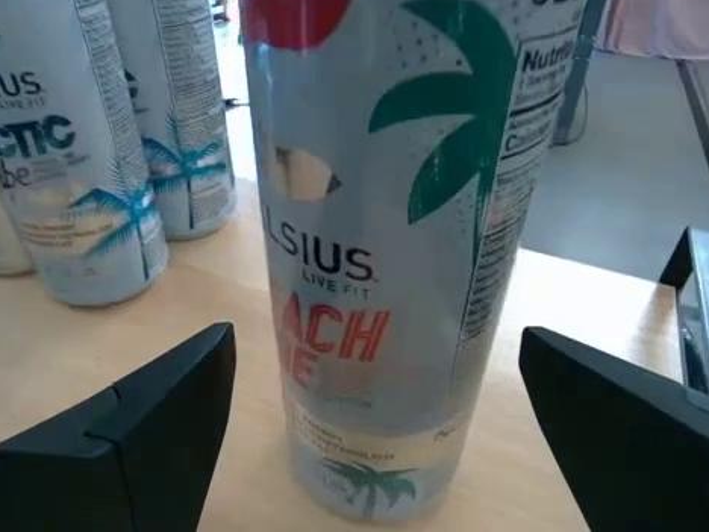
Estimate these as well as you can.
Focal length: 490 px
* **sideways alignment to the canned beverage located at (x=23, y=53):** 0.112 meters to the left
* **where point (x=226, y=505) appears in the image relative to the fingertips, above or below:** below
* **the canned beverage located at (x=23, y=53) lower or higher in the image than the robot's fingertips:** higher
